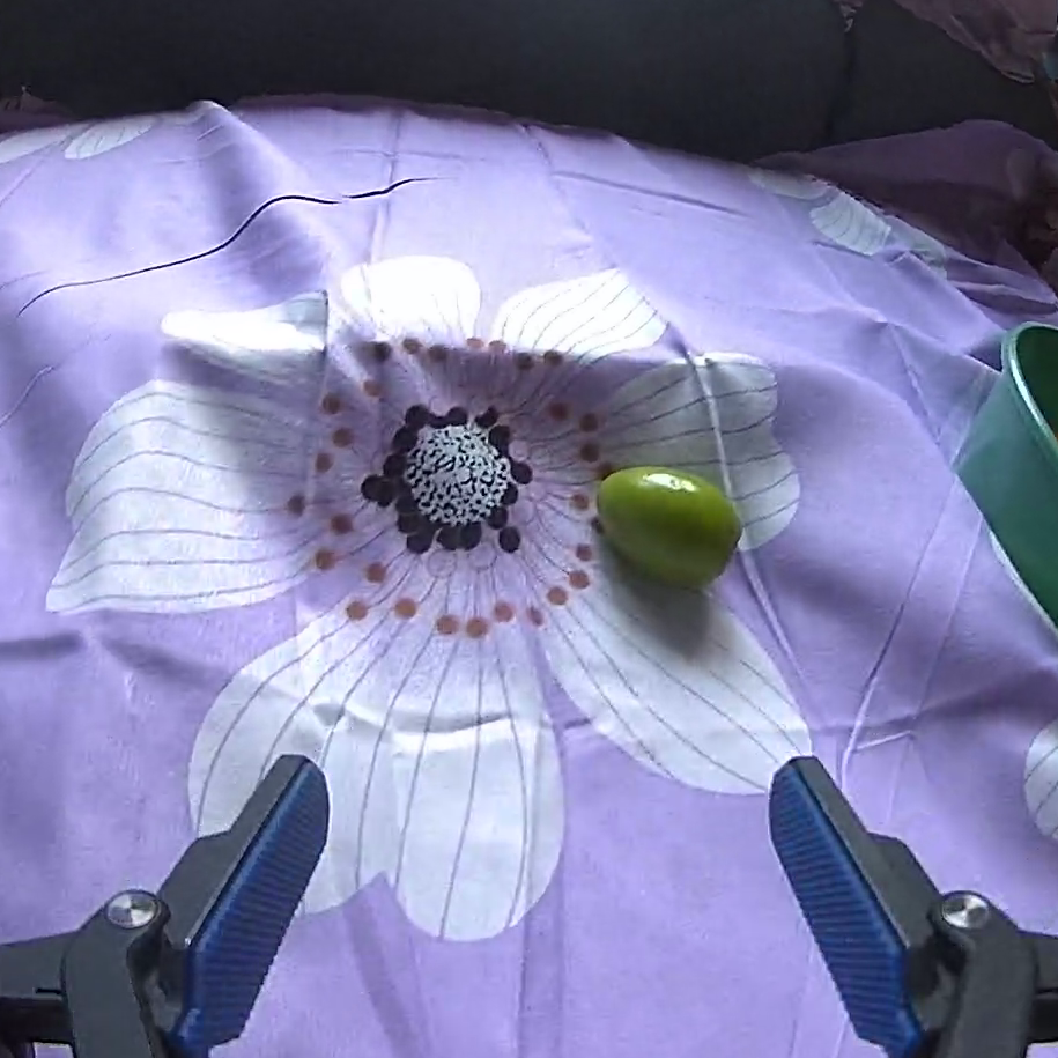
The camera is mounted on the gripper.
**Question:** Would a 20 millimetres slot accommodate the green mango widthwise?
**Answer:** No

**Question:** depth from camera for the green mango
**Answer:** 197 millimetres

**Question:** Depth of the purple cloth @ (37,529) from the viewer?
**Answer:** 156 millimetres

